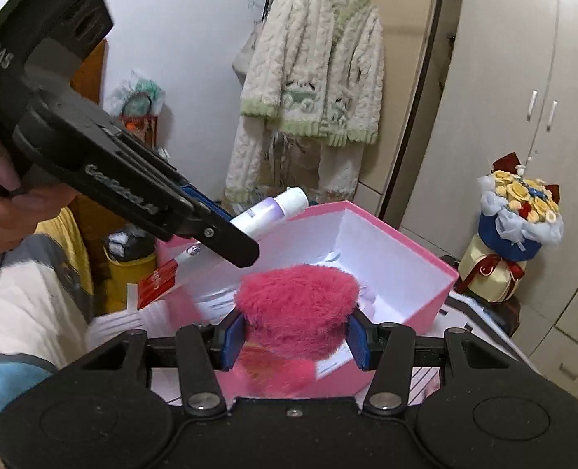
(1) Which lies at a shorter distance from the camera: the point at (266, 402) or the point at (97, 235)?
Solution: point at (266, 402)
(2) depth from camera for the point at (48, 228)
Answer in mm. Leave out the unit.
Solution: 782
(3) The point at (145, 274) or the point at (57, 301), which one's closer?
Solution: point at (57, 301)
